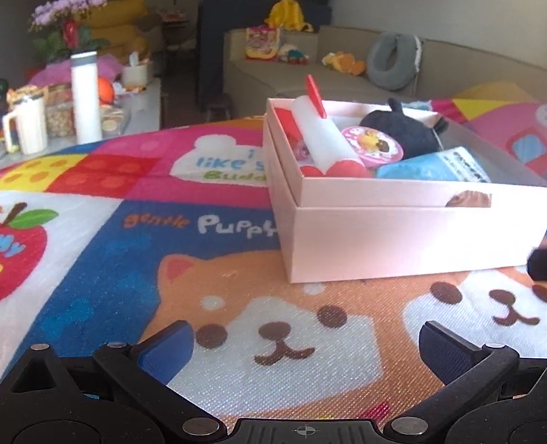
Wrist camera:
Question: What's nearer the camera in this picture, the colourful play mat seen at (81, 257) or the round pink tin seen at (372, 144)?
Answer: The colourful play mat, it seems.

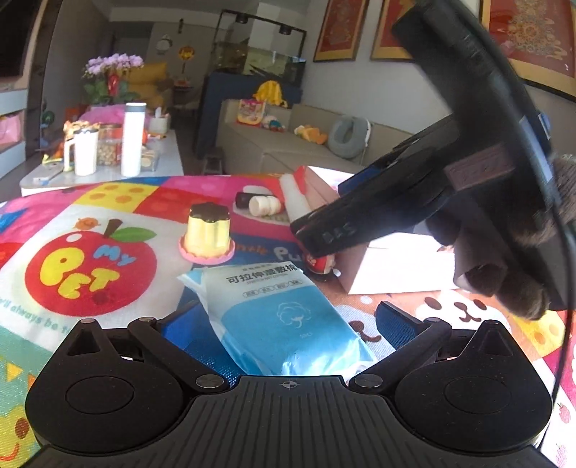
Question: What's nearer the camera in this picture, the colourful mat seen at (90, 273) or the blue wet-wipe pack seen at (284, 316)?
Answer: The blue wet-wipe pack, it seems.

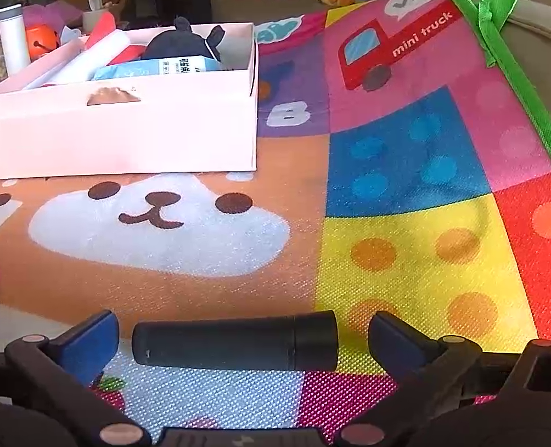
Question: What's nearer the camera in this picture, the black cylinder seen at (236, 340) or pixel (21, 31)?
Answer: The black cylinder seen at (236, 340), it seems.

